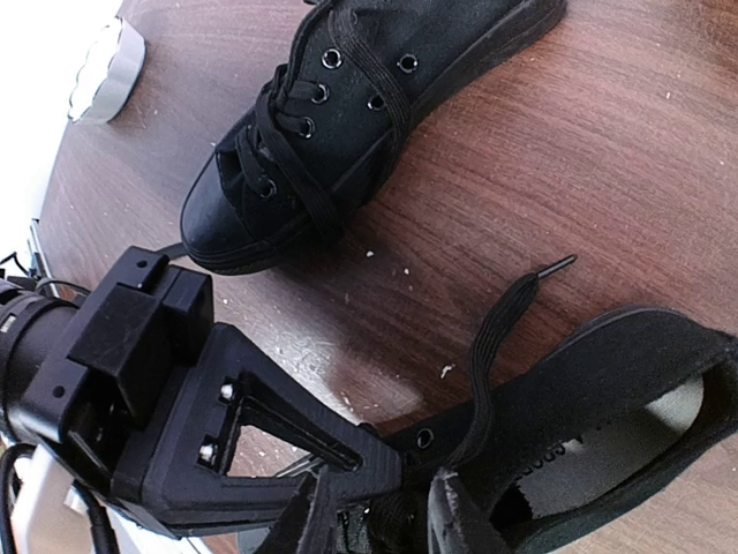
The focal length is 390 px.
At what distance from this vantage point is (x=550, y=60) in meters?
0.153

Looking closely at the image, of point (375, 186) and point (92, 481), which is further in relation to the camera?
point (375, 186)

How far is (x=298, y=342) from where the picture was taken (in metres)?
0.210

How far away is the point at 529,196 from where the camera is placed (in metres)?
0.157

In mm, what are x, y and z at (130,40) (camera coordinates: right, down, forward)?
(-274, -262, 326)

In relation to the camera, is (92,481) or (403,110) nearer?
(92,481)

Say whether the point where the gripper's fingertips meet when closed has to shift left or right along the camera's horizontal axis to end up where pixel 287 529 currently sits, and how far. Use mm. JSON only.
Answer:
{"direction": "left", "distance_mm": 18}

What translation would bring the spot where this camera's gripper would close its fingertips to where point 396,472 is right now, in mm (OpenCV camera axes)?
(5, 11, 27)

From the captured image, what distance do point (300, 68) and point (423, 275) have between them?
10.8cm

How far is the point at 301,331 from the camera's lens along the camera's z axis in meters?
0.209

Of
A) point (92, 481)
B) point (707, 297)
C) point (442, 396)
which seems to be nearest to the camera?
point (92, 481)

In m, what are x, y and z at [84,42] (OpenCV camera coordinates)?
(-0.503, -0.402, 0.464)

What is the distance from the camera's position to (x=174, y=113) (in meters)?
0.296

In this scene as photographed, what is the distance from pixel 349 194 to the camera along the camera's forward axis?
0.579 ft

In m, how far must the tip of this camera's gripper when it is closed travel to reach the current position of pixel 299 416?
0.039

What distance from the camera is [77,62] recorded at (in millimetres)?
474

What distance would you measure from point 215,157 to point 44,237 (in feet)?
1.829

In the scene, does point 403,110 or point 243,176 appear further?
point 243,176

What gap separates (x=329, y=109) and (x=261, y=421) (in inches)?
5.04

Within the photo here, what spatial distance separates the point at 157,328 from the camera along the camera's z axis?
0.303 ft

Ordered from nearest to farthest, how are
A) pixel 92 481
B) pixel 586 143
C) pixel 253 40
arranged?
pixel 92 481 → pixel 586 143 → pixel 253 40

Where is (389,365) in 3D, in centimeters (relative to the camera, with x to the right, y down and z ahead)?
(0.7, 4.3, 18.3)

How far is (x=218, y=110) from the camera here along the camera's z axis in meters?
0.263

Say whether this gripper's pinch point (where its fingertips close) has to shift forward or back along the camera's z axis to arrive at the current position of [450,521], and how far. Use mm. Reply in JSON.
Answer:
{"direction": "back", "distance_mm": 25}

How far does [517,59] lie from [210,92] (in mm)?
232

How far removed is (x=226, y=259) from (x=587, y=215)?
6.63 inches

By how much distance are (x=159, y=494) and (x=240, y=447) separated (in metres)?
0.167
